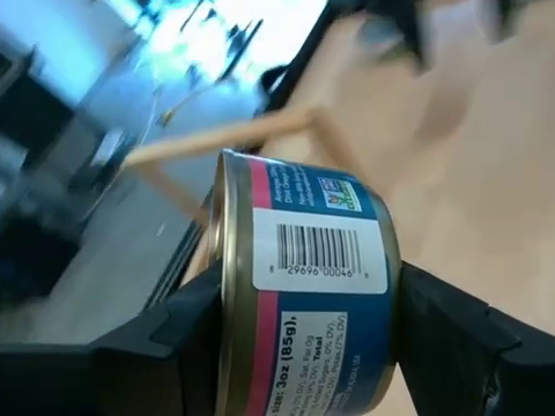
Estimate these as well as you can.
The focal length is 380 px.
Input: For the spot at pixel (101, 123) and the blue-labelled tin at (305, 288), which is farther from the camera?
Output: the spot at pixel (101, 123)
Input: So how far is the spot at pixel (119, 222) from the blue-labelled tin at (305, 288), in feet?
Output: ~8.2 ft
Input: What's the camera depth reading for the spot at pixel (179, 103), in feet?
Output: ~9.5 ft
Input: dist the spot at pixel (354, 56) to the spot at pixel (179, 103), in feet?
Output: ~8.3 ft
Input: Could you check which is nearer to the camera, the spot at pixel (74, 171) or the spot at pixel (119, 222)?
Output: the spot at pixel (119, 222)
Input: What is the true 3D distance from the spot at pixel (74, 171) to the spot at pixel (101, 123), in feet?
Output: ~1.6 ft
